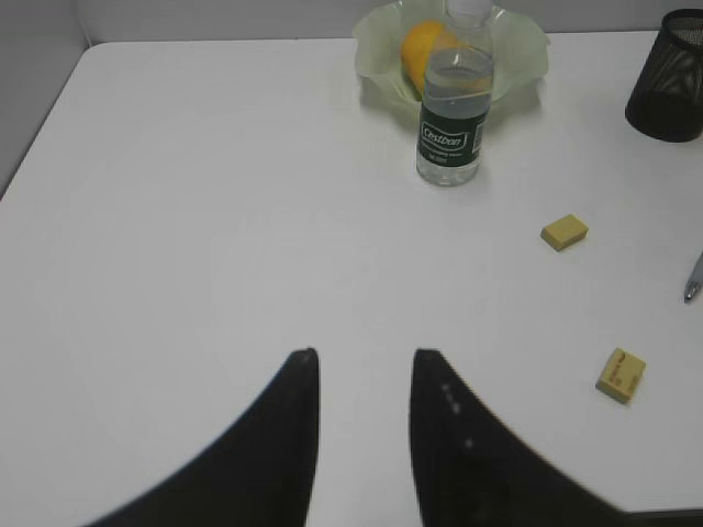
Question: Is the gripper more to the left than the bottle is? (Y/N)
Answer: Y.

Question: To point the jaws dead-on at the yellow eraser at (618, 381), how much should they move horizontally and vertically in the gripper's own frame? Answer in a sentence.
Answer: In the gripper frame, pointing the fingers straight at the yellow eraser at (618, 381) calls for a shift of 175 millimetres right and 143 millimetres down.

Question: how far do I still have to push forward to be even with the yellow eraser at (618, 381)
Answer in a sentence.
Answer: The remaining forward travel before the fingers are even with the yellow eraser at (618, 381) is 206 millimetres.

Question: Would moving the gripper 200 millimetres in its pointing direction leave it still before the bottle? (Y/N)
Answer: Y.

